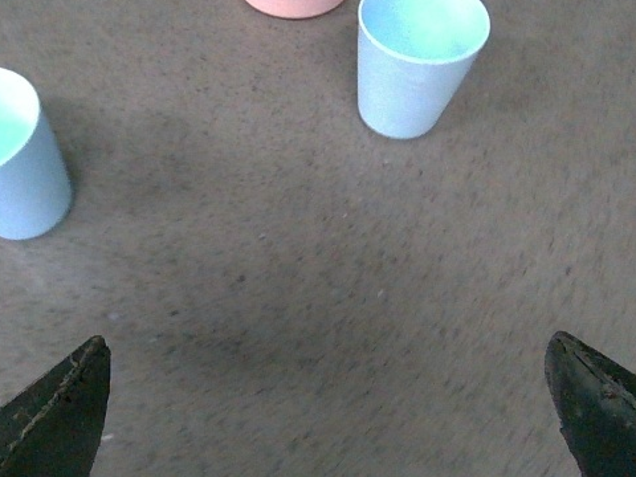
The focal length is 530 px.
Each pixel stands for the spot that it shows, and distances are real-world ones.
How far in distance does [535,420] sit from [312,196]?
0.590 ft

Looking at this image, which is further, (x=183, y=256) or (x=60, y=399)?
(x=183, y=256)

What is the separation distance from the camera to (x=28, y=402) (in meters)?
0.075

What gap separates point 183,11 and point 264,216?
21.2cm

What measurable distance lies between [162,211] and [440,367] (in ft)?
0.626

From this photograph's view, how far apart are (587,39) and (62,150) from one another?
1.367 ft

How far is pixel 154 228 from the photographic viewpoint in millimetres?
323

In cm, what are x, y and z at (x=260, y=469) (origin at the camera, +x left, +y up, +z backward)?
(2.9, -11.5, -26.1)

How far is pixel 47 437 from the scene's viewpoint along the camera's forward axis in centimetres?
7.3

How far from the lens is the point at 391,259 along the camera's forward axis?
325 millimetres

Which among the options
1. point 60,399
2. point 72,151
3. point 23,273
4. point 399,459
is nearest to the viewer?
point 60,399

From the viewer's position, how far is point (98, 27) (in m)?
0.410

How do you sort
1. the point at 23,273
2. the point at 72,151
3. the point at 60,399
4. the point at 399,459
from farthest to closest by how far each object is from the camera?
the point at 72,151
the point at 23,273
the point at 399,459
the point at 60,399

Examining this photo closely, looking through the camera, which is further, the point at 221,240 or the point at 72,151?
the point at 72,151

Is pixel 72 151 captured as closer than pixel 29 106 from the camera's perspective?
No

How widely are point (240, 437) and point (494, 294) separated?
167mm

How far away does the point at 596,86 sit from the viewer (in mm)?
412

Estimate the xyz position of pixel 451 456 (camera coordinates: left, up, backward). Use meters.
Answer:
(-0.067, -0.110, -0.272)

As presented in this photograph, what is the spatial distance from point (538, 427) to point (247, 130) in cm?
25.4

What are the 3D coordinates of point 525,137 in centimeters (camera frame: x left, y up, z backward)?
(-14.6, 7.2, -38.1)

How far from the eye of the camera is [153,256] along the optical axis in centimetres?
31.3

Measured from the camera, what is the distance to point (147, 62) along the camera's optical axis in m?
0.394

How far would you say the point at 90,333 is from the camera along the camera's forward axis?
0.943 ft
